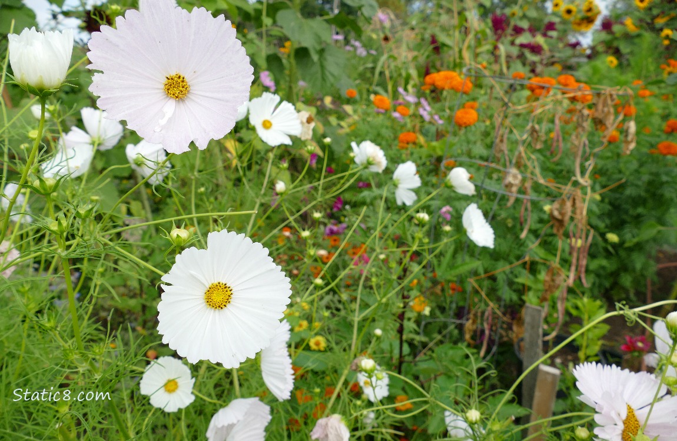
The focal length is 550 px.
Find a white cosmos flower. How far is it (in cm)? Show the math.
Position in the image: (222, 300)
Endpoints: (176, 351), (267, 250)
Span in the image = sqrt((267 - 176)^2 + (351 - 250)^2) = 136 px
Real span ≈ 7.6 cm
Distance from the camera = focal length * real span / span in the image = 550 * 7.6 / 136 = 30.7 cm
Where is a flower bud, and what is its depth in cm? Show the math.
Position in the image: (40, 58)
Endpoints: (16, 79), (72, 31)
Span in the image = sqrt((72 - 16)^2 + (79 - 31)^2) = 74 px
Real span ≈ 3.7 cm
Distance from the camera = focal length * real span / span in the image = 550 * 3.7 / 74 = 27.5 cm
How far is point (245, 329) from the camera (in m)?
0.309
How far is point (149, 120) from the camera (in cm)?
28.8
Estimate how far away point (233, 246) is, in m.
0.305
